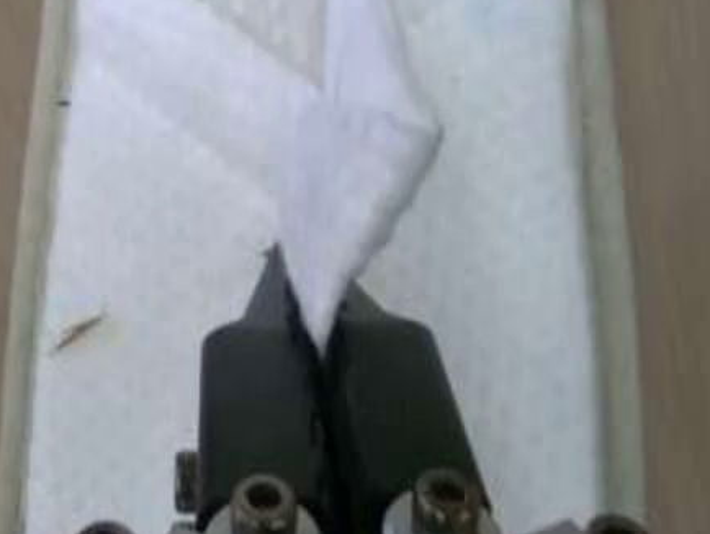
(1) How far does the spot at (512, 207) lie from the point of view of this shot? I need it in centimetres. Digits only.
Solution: 24.6
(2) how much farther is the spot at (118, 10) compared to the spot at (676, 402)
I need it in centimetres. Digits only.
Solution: 4.5
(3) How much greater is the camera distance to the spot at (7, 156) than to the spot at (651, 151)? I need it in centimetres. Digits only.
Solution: 4.2
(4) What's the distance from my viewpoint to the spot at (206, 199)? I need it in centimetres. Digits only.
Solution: 26.2
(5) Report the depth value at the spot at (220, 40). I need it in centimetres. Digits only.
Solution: 27.1
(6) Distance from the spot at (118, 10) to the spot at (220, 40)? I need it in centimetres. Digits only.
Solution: 4.2
